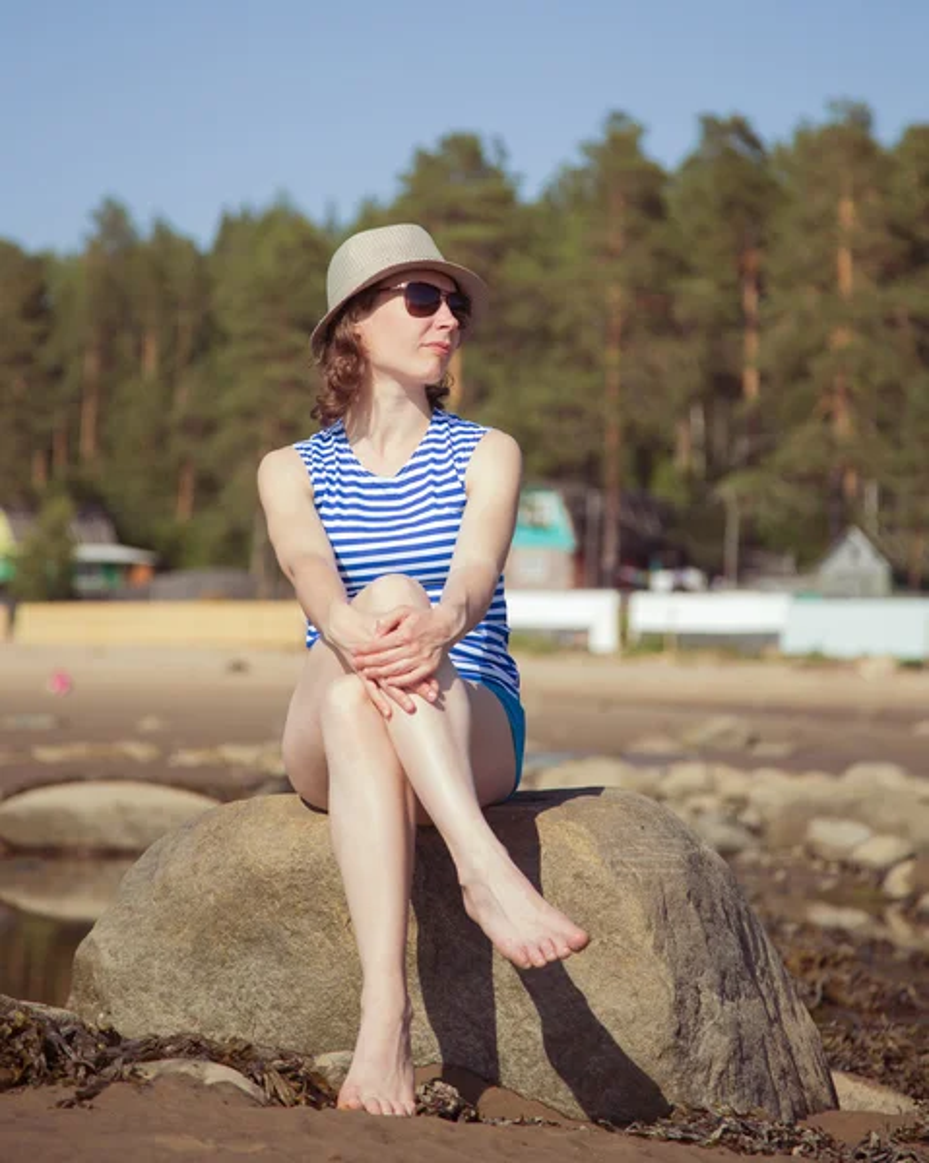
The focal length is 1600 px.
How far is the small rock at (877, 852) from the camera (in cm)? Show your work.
Endpoints: (856, 865), (903, 838)
Actual size ≈ 28.1 cm
Apparent size = √((903 − 856)² + (865 − 838)²) = 54 px
Depth = focal length × actual size / apparent size = 1600 × 28.1 / 54 = 832.6 cm
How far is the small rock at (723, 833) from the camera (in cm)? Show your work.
Endpoints: (691, 820), (751, 850)
Actual size ≈ 36.9 cm
Apparent size = √((751 − 691)² + (850 − 820)²) = 67 px
Depth = focal length × actual size / apparent size = 1600 × 36.9 / 67 = 881.2 cm
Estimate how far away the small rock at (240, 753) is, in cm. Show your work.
Endpoints: (217, 753), (262, 754)
Actual size ≈ 34.2 cm
Apparent size = √((262 − 217)² + (754 − 753)²) = 45 px
Depth = focal length × actual size / apparent size = 1600 × 34.2 / 45 = 1216.0 cm
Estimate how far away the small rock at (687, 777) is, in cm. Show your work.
Endpoints: (664, 779), (711, 779)
Actual size ≈ 32.2 cm
Apparent size = 711 − 664 = 47 px
Depth = focal length × actual size / apparent size = 1600 × 32.2 / 47 = 1096.2 cm
